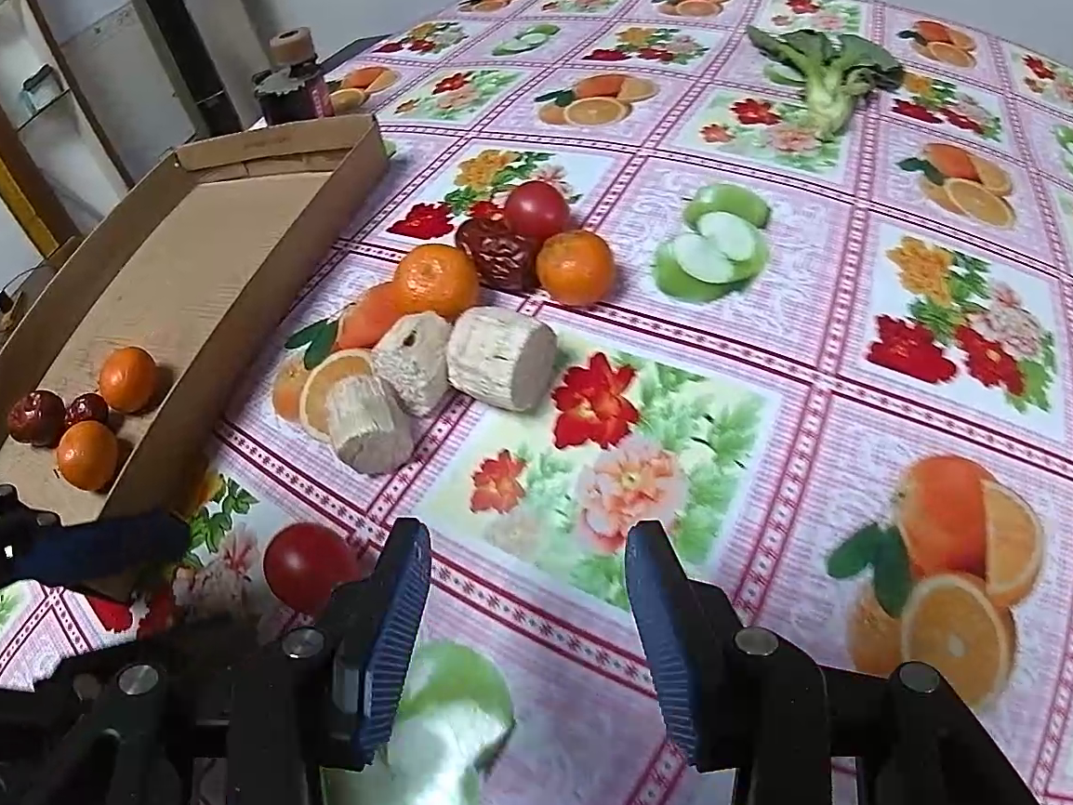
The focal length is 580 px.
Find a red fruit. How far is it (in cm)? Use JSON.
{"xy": [536, 210], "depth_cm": 24.9}
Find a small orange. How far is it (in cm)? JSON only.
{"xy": [128, 374], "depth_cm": 23.3}
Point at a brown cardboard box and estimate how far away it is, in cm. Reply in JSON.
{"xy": [191, 273], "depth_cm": 31.3}
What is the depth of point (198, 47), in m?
1.41
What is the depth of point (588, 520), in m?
0.18
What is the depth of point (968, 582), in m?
0.14
